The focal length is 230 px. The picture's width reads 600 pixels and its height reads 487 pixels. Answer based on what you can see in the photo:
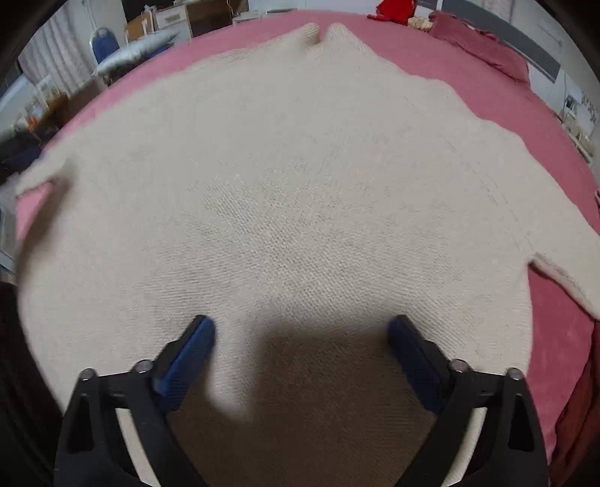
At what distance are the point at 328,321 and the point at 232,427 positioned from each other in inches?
3.03

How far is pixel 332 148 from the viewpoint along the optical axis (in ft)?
0.489

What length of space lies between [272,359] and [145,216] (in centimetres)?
12.5

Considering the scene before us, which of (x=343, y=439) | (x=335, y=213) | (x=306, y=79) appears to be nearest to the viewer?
(x=343, y=439)

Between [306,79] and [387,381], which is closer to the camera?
[387,381]

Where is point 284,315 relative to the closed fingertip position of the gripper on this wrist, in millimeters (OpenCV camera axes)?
(-9, -7, -18)

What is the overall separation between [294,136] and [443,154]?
0.123 m

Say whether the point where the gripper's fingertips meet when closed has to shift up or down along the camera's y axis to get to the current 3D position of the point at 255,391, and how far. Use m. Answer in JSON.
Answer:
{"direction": "down", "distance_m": 0.031}

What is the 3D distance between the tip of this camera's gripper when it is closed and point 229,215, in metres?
0.074

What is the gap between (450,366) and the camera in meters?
0.067

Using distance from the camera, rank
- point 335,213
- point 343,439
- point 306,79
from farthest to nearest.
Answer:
1. point 306,79
2. point 335,213
3. point 343,439

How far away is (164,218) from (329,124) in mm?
139

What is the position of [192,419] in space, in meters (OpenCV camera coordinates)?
(-0.058, 0.089, 0.090)

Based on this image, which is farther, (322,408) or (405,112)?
(405,112)

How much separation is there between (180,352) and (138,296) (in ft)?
0.201

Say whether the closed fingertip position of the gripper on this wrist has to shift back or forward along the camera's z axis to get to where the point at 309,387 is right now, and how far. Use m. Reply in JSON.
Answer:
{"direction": "back", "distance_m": 0.031}

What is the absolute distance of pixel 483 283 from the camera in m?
0.114

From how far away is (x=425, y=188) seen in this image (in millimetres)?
138

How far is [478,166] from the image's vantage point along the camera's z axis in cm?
14.7

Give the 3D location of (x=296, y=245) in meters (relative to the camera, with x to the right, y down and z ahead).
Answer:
(-0.002, -0.005, 0.124)

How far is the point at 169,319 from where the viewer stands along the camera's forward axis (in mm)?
108

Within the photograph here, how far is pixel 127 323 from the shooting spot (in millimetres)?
106

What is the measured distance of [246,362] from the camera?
0.336 ft

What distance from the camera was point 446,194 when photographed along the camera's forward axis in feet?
0.447

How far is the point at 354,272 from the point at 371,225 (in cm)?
3.1

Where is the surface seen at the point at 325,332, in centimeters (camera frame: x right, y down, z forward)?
(1.2, 3.8, 10.8)

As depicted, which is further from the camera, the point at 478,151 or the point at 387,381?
the point at 478,151
